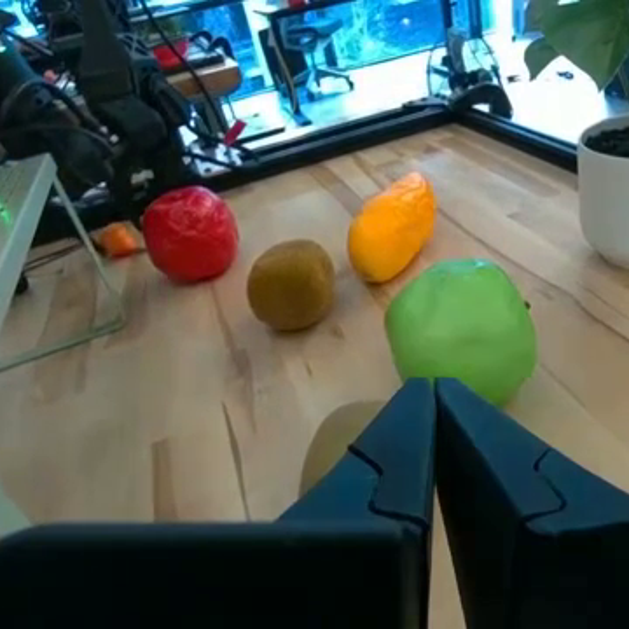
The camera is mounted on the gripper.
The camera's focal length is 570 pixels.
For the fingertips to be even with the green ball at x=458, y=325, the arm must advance 149 millimeters.
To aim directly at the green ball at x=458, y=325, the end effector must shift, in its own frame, down.
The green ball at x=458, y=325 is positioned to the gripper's right.
